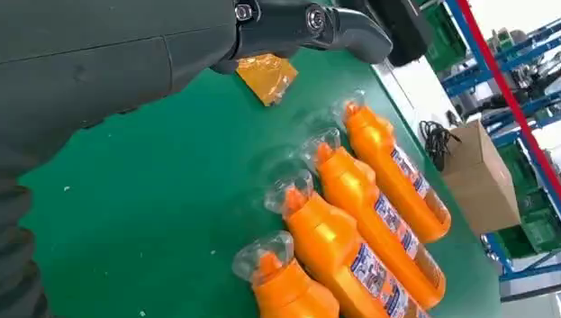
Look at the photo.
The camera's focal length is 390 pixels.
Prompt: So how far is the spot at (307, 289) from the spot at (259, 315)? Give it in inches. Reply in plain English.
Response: 2.4 in

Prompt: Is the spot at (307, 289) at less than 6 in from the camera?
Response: No.

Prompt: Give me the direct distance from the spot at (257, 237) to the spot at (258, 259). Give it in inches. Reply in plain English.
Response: Best guess: 2.9 in.

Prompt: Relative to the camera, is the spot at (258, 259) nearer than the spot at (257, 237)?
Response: Yes.

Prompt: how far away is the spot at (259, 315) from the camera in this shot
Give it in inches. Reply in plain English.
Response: Around 14.5 in.

